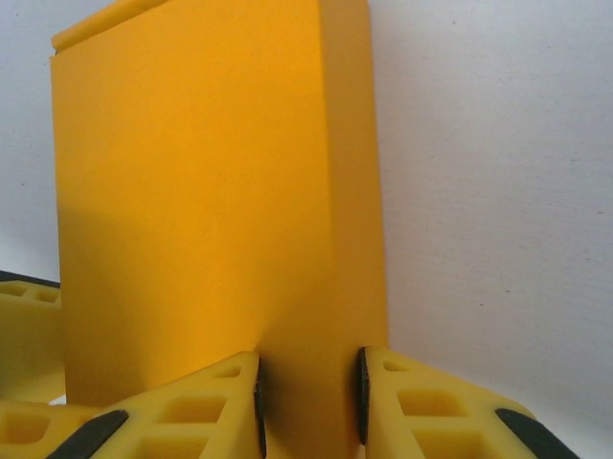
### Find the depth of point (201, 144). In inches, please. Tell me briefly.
In camera coordinates, point (201, 144) has a depth of 3.9 in.

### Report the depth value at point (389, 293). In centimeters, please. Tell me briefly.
The range from the camera to point (389, 293) is 11.5 cm.

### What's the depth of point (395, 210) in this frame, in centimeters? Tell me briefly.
The distance from the camera to point (395, 210) is 11.4 cm.

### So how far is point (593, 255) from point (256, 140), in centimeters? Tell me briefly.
The straight-line distance between point (593, 255) and point (256, 140) is 8.8 cm.

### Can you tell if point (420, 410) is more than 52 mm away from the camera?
Yes.

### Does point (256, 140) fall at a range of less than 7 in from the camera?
Yes.

